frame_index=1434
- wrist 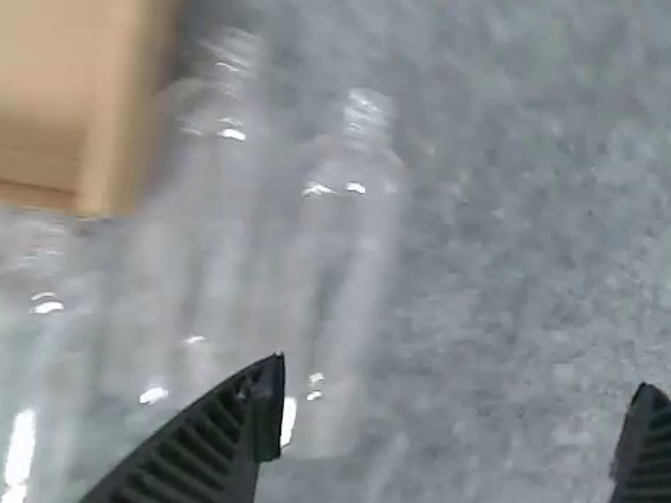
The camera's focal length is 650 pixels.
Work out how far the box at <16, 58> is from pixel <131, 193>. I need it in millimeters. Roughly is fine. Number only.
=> 65
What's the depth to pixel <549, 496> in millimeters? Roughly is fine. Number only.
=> 258
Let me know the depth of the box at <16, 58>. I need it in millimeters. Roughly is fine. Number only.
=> 236
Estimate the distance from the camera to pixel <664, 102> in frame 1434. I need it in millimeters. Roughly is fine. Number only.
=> 246
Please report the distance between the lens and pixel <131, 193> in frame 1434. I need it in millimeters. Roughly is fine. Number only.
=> 224
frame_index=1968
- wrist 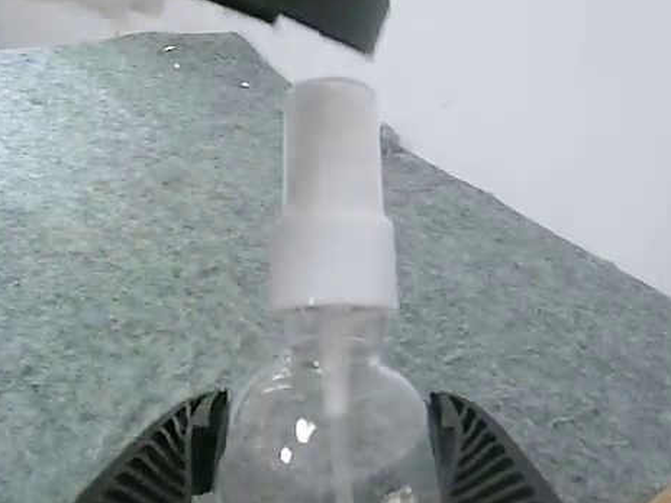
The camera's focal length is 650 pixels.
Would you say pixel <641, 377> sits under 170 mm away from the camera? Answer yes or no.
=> No
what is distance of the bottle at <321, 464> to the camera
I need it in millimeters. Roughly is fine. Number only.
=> 121
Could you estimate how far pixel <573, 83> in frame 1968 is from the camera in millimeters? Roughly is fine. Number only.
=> 536
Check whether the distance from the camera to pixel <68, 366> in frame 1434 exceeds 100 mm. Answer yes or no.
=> Yes
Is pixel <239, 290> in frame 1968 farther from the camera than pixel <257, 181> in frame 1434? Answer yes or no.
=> Yes
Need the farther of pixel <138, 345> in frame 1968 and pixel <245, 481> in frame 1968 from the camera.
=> pixel <138, 345> in frame 1968
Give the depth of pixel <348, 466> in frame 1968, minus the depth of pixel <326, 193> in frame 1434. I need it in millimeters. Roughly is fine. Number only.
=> -118
